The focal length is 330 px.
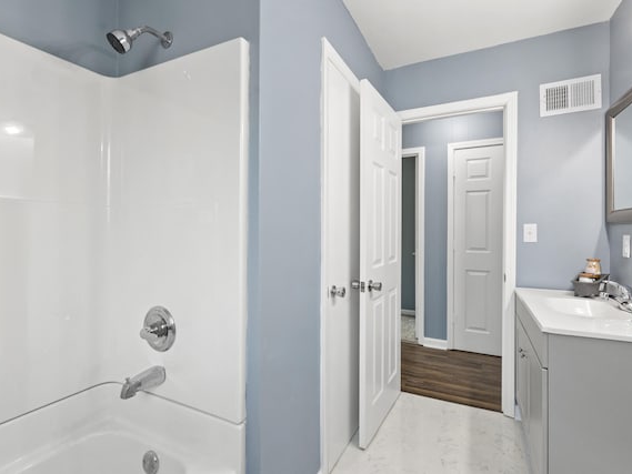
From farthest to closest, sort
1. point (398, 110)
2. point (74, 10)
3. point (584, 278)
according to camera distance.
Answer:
point (398, 110), point (584, 278), point (74, 10)

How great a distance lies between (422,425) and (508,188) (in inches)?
64.7

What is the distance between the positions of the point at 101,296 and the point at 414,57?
249cm

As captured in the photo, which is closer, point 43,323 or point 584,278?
point 43,323

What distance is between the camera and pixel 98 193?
1.49m

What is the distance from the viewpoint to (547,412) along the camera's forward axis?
4.24ft

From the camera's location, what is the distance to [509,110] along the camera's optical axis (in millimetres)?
2163

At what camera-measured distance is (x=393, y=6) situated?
186 cm

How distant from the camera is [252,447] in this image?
1.19 meters

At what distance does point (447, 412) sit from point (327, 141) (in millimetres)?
1959

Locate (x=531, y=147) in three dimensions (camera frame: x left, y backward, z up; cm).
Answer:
(-142, -212, 59)

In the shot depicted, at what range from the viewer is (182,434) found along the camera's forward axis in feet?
4.24

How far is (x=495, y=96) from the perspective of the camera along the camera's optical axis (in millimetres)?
2204

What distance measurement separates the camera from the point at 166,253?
4.44 feet

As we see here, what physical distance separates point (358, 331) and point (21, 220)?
167 centimetres

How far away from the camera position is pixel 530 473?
1.63 meters

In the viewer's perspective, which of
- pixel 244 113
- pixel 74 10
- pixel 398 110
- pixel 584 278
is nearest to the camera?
pixel 244 113

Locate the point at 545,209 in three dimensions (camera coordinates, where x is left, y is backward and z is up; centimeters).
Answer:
(-150, -209, 18)

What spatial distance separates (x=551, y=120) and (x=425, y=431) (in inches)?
83.6

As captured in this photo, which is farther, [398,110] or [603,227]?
[398,110]

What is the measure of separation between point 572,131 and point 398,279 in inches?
57.1

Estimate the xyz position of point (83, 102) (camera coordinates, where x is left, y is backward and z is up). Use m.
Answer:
(0.98, -1.42, 0.57)

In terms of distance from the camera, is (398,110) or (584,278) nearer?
(584,278)
